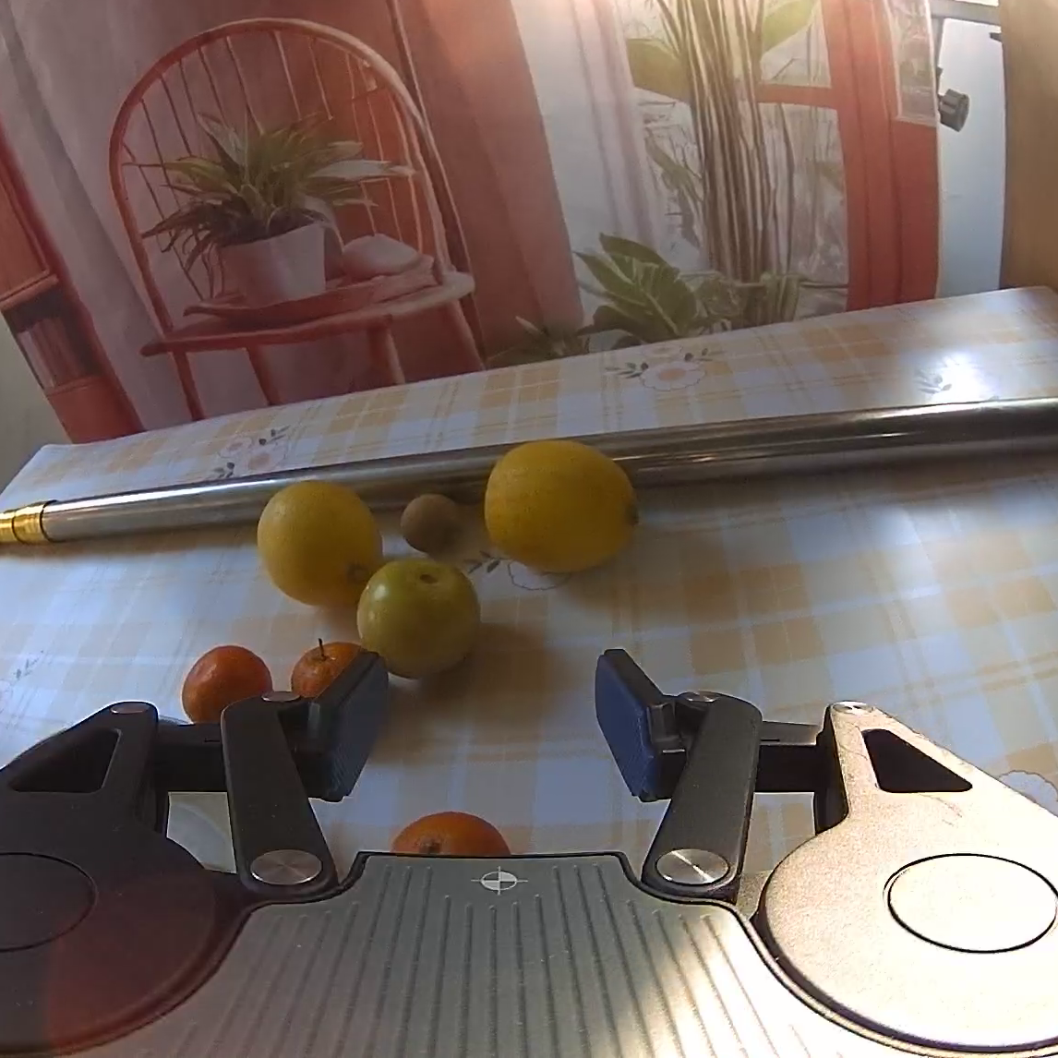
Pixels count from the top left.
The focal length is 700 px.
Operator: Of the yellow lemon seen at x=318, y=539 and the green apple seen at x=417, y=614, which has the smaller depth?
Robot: The green apple.
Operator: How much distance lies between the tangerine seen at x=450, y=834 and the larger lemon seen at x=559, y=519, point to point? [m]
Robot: 0.128 m.
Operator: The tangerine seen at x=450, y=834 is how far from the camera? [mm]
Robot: 187 mm.
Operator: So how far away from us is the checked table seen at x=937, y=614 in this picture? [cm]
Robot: 22.6 cm.
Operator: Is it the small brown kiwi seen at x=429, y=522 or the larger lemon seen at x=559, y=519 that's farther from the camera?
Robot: The small brown kiwi.
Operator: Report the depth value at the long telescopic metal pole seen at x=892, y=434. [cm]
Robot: 27.9 cm.
